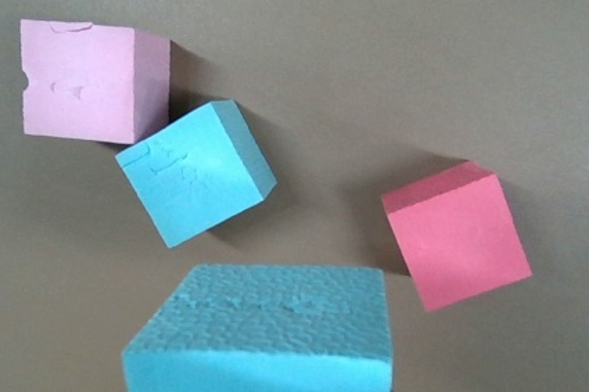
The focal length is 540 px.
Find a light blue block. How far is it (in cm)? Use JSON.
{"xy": [200, 171], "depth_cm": 28.7}
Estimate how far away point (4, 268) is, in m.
0.373
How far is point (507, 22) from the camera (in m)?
0.311
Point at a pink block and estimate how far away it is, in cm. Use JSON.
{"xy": [99, 78], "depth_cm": 27.9}
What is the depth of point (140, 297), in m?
0.369
